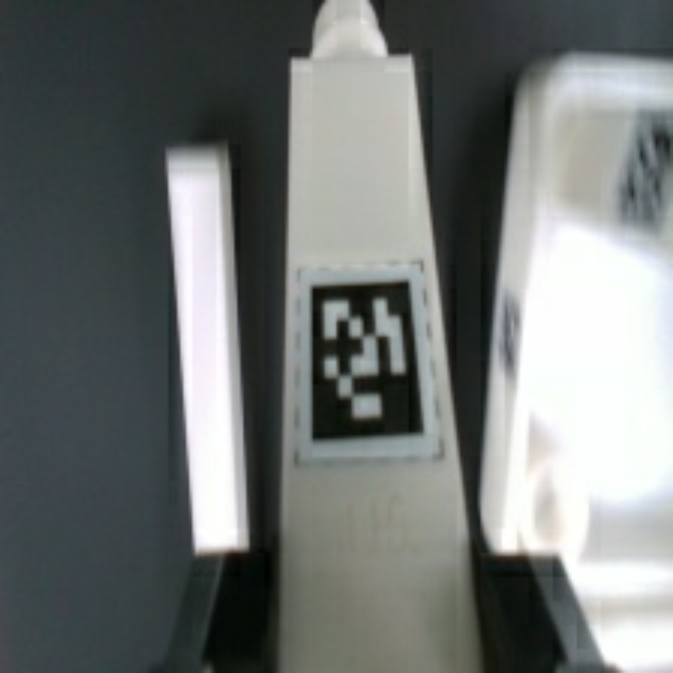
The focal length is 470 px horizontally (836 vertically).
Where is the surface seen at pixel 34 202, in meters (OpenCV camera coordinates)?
(-0.146, -0.034, 0.227)

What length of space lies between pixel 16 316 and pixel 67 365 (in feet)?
0.087

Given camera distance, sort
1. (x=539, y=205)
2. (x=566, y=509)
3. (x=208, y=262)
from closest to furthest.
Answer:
(x=208, y=262) < (x=539, y=205) < (x=566, y=509)

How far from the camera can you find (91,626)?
0.264m

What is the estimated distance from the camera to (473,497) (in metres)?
0.268

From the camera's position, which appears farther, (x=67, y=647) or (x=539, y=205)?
(x=67, y=647)

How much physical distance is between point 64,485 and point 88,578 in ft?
0.107

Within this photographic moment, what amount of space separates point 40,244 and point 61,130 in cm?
3.3

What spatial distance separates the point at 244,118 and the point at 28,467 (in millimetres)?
152

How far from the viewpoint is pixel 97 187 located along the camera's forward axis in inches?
8.96

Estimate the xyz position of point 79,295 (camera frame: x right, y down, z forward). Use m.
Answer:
(-0.129, -0.010, 0.235)

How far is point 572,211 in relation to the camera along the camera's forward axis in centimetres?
24.1

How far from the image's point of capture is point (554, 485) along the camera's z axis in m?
0.253

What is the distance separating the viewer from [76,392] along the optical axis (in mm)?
242

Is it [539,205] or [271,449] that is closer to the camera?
[539,205]

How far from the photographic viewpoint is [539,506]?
0.818 feet

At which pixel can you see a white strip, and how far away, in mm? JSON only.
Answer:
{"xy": [202, 347], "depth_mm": 219}

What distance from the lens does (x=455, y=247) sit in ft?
0.796
